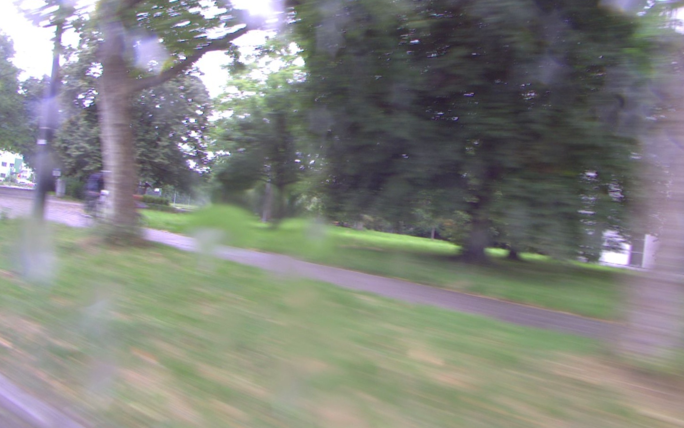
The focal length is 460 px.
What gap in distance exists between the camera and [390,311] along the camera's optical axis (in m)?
6.23

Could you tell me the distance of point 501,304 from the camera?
325 inches

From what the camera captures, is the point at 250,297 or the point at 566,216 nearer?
the point at 250,297

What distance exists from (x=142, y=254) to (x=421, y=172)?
22.7ft

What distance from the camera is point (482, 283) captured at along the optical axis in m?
9.96

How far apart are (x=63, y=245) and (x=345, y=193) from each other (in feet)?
31.3

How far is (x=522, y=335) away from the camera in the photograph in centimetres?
533

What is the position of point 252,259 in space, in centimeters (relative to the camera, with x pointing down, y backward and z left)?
(103, -1101, 209)

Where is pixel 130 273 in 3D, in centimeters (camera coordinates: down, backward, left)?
(91, -747, 331)

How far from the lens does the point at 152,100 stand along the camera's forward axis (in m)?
36.4

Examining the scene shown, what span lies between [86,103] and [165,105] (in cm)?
667

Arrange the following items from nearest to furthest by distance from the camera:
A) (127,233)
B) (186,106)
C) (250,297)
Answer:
(250,297)
(127,233)
(186,106)

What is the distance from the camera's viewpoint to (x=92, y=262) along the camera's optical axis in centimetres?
820

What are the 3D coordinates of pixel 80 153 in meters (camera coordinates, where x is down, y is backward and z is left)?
(-3.78, -31.53, 17.01)

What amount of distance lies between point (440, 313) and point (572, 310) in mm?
3518

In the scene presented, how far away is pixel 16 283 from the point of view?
636 cm

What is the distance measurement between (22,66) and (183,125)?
12143mm

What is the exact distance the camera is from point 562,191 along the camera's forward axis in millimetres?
11355

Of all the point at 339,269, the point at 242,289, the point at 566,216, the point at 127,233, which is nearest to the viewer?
the point at 242,289

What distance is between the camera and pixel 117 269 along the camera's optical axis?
25.7ft

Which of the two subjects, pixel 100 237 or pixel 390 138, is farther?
pixel 390 138

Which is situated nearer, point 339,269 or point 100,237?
point 100,237

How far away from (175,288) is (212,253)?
3.73m
